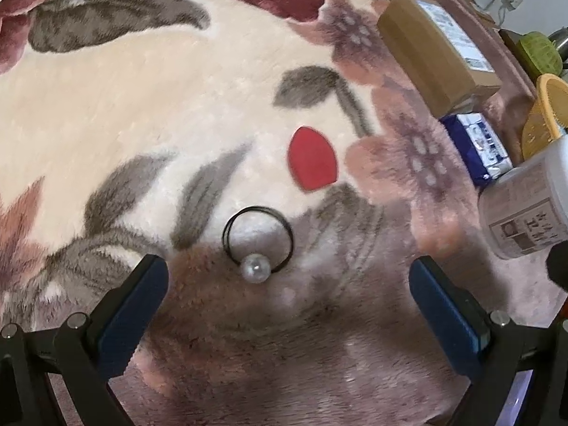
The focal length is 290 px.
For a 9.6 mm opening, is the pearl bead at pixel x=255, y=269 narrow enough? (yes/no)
No.

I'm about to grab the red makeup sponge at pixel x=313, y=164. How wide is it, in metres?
0.04 m.

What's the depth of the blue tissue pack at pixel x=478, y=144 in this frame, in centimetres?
30 cm.

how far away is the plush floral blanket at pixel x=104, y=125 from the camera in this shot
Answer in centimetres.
22 cm.

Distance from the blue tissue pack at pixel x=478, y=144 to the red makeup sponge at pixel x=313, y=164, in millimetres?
226 mm.

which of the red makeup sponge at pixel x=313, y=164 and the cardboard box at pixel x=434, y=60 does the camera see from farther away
The cardboard box.

